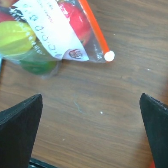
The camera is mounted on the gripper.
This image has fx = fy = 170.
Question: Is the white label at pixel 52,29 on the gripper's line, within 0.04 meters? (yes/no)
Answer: No.

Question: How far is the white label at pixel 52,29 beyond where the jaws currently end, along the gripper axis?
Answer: 13.2 centimeters.

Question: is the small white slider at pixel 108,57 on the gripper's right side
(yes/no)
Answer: Yes.

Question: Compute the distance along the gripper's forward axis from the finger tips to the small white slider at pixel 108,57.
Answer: 12.3 centimeters.

